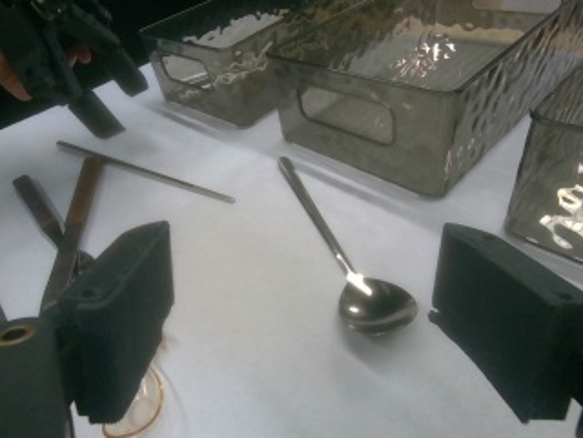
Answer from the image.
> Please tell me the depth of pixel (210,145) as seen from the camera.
About 36.3 cm
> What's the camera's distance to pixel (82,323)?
About 6.2 cm
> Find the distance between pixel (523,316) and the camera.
About 7.5 cm
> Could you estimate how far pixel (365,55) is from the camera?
About 38.8 cm
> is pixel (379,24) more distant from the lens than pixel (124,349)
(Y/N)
Y
